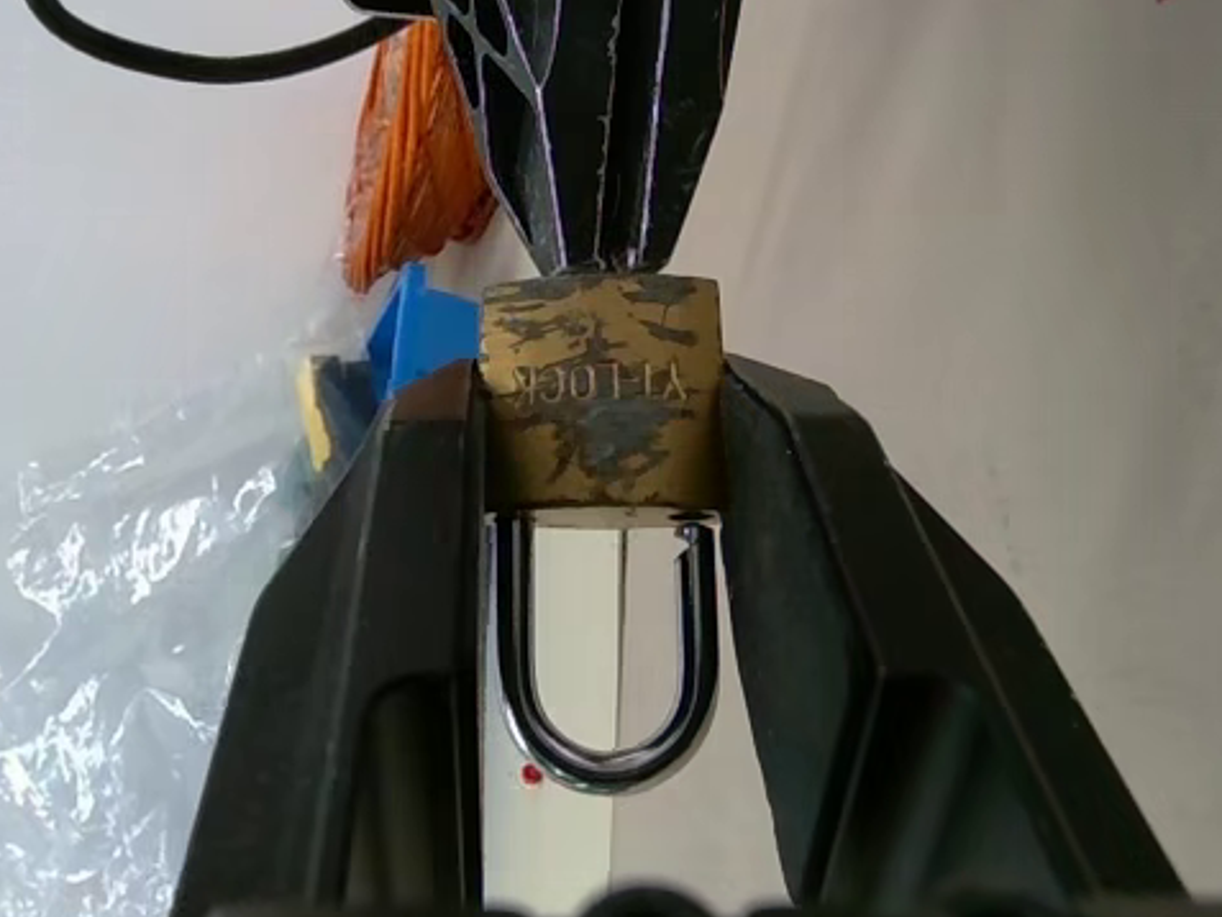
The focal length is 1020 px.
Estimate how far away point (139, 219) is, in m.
0.685
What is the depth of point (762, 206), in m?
0.270
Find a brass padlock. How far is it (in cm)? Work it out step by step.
Pixel: (600, 398)
Edge pixels: (600, 504), (603, 274)
Apparent span = √((603 − 600)² + (504 − 274)²) = 230 px
Actual span ≈ 2.2 cm
Depth = focal length × actual span / apparent span = 1020 × 2.2 / 230 = 9.8 cm
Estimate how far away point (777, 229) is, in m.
0.260
